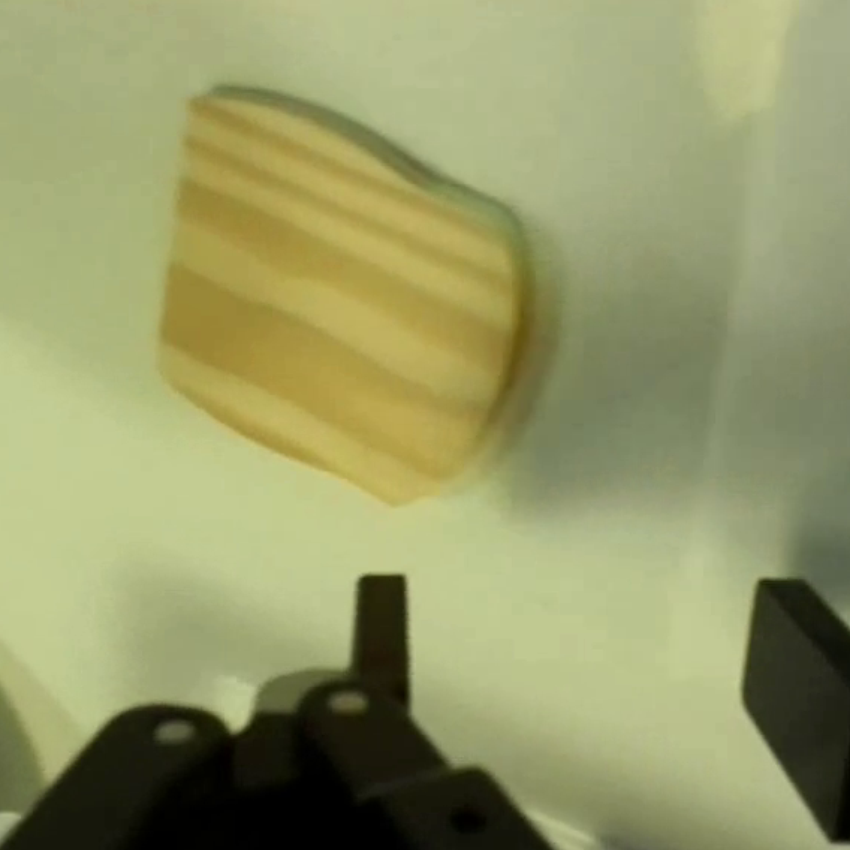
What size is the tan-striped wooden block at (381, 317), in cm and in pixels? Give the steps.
Physical size ≈ 7.3 cm
Edge pixels: (174, 220), (524, 384)
Size in pixels = √((524 − 174)² + (384 − 220)²) = 387 px
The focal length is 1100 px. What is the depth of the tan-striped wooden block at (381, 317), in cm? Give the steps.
Depth = focal length × physical size ÷ size in pixels = 1100 × 7.3 ÷ 387 = 20.7 cm
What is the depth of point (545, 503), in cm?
20.5
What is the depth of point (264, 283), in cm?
20.5
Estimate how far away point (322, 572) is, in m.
0.241
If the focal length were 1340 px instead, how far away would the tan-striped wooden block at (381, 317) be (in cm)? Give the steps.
Depth = focal length × physical size ÷ size in pixels = 1340 × 7.3 ÷ 387 = 25.3 cm
